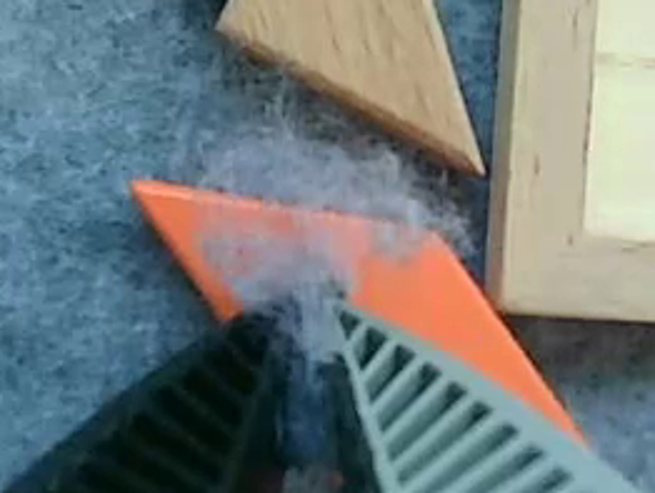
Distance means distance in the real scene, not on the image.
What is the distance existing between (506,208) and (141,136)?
0.043m

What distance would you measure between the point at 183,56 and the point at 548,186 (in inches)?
1.75

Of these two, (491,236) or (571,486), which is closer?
(571,486)

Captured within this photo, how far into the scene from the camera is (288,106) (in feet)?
0.428

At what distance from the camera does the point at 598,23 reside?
0.133 m

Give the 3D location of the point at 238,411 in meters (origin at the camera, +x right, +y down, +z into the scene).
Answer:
(-0.008, 0.016, 0.110)

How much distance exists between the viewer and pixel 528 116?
0.125 metres

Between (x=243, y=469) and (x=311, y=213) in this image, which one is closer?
(x=243, y=469)

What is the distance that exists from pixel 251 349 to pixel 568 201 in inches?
1.52

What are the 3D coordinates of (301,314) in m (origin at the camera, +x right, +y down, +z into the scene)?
(-0.003, 0.007, 0.124)

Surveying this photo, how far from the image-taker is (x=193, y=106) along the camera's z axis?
0.131 metres

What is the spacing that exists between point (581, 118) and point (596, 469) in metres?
0.046

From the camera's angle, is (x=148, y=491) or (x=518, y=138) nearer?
(x=148, y=491)

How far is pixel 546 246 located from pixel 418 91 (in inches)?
0.88

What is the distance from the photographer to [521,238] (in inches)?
4.92

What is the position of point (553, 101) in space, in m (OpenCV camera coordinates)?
(0.025, -0.016, 0.125)

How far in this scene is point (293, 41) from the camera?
123 millimetres

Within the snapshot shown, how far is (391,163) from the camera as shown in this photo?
0.430 feet

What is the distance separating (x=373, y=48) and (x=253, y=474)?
0.047 meters

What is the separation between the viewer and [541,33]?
125mm

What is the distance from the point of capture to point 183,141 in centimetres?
13.1
